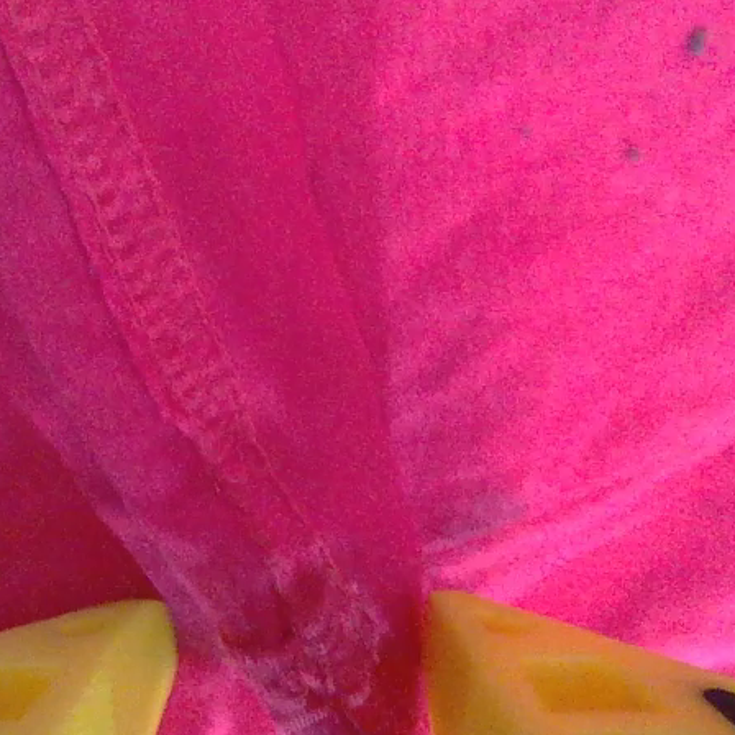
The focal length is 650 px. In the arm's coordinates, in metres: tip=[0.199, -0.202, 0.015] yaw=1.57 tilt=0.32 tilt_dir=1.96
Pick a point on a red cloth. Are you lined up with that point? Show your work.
Red cloth: at (279, 310)
Going straight down, the gripper lands at: (287, 627)
Offset right in the picture ≈ -0.002 m
Offset up in the picture ≈ 0.047 m
Picture right, in the arm's axes = (cos(yaw), sin(yaw)) = (cos(1.57), sin(1.57)) = (0.001, 1.000)
Picture up, in the arm's axes = (-sin(yaw), cos(yaw)) = (-1.000, 0.001)
Move = offset right × picture right + offset up × picture up = -0.002 × (0.001, 1.000) + 0.047 × (-1.000, 0.001) = (-0.047, -0.002) m
Goal = tip + move = (0.199, -0.202) + (-0.047, -0.002) = (0.152, -0.204) m
Distance to move = √((-0.047)² + (-0.002)²) = 0.047 m
Lined up (within 0.02 m)? 0.047 ≥ 0.02, so no
